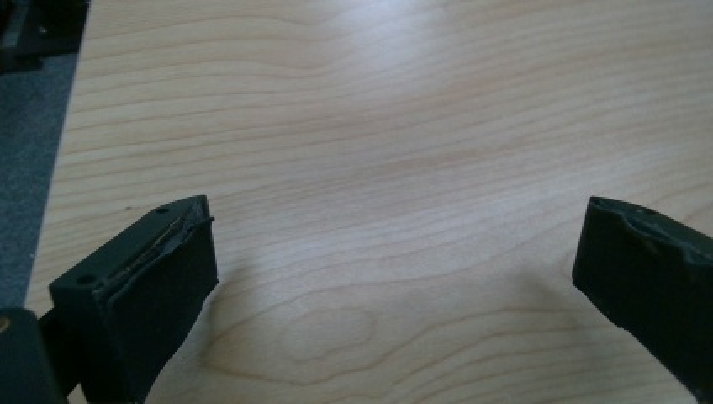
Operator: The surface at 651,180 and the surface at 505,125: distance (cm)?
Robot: 5.1 centimetres
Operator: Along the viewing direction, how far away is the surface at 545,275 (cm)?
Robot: 10.9 centimetres
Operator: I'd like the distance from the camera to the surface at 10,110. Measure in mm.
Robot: 825 millimetres
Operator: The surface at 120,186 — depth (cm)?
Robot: 12.6 centimetres
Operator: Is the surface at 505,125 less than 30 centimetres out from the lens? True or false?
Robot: true
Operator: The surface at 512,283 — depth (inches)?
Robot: 4.2 inches
